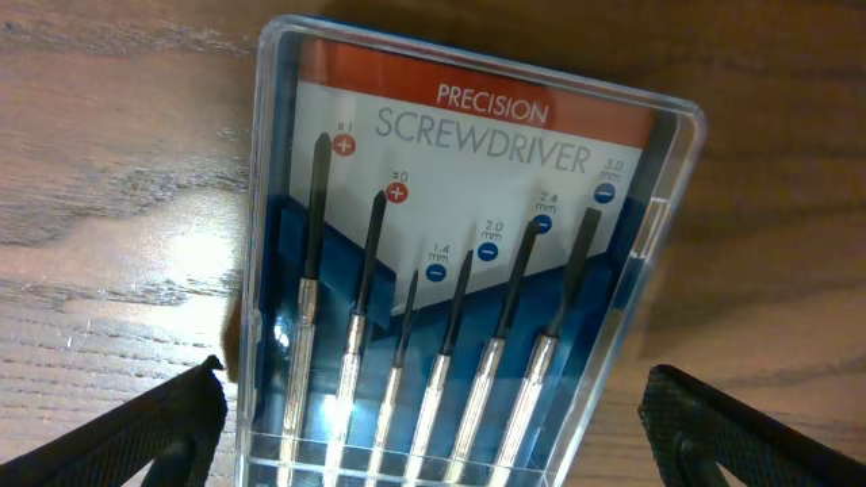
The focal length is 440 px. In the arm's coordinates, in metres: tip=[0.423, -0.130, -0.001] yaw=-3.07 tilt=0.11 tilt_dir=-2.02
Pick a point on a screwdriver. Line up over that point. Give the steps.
Screwdriver: pixel (575, 265)
Spot straight below the gripper: (427, 394)
Offset right in the image ≈ 0.029 m
Offset up in the image ≈ 0.031 m
Image right, in the arm's axes = (cos(yaw), sin(yaw)) = (cos(-3.07), sin(-3.07)) = (-0.997, -0.072)
Image up, in the arm's axes = (-sin(yaw), cos(yaw)) = (0.072, -0.997)
Move = offset right × image right + offset up × image up = 0.029 × (-0.997, -0.072) + 0.031 × (0.072, -0.997) = (-0.027, -0.033) m
Goal = tip + move = (0.423, -0.130) + (-0.027, -0.033) = (0.396, -0.163) m
Distance to move = √((-0.027)² + (-0.033)²) = 0.043 m
Lined up already (within 0.02 m)? 0.043 ≥ 0.02, so no
